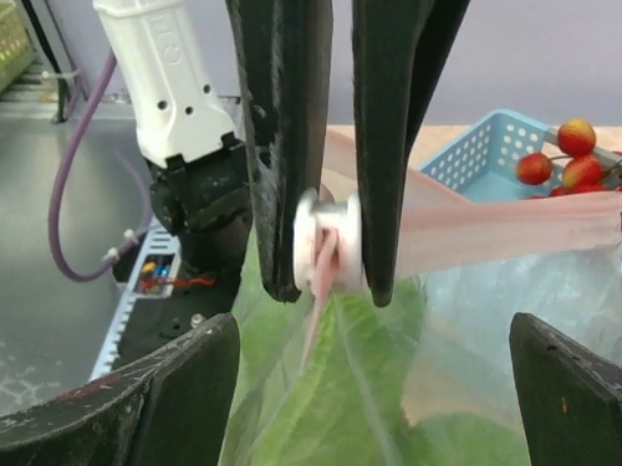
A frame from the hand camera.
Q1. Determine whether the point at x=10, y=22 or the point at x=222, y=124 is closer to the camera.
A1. the point at x=222, y=124

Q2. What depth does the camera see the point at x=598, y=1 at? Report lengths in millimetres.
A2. roughly 644mm

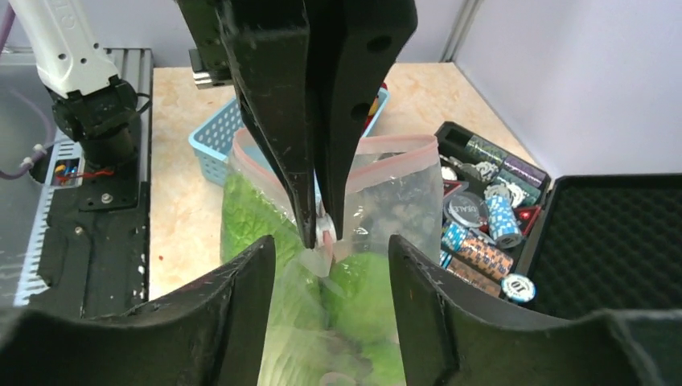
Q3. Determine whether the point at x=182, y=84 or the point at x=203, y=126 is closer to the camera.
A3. the point at x=203, y=126

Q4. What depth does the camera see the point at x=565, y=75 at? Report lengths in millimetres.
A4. roughly 654mm

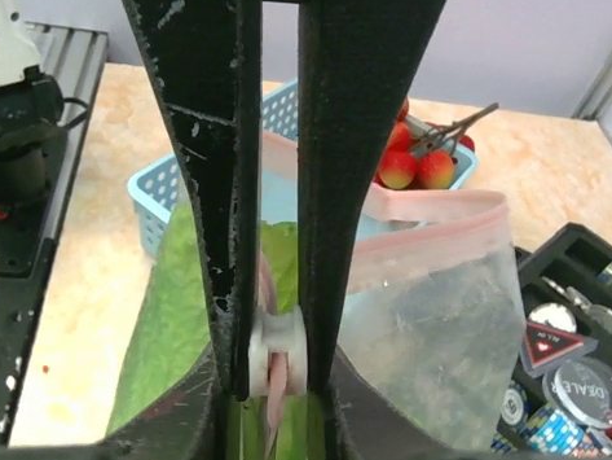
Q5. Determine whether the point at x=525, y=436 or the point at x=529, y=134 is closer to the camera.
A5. the point at x=525, y=436

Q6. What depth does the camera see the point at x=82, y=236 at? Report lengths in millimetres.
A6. roughly 519mm

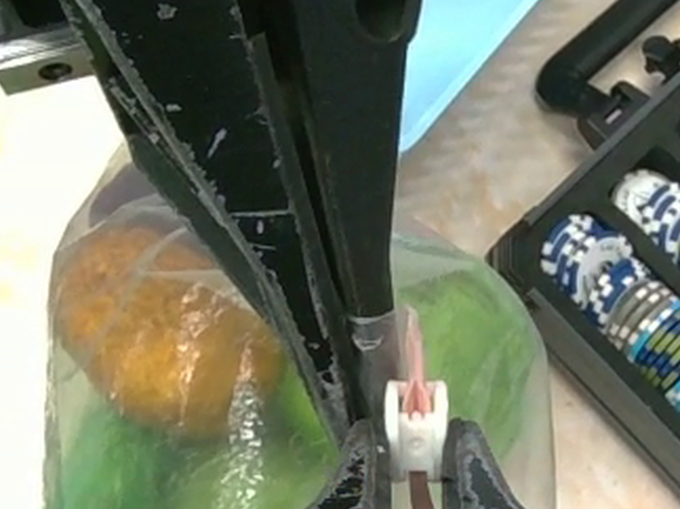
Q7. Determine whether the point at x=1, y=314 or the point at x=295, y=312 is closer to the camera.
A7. the point at x=295, y=312

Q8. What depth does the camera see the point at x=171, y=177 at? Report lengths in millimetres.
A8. roughly 172mm

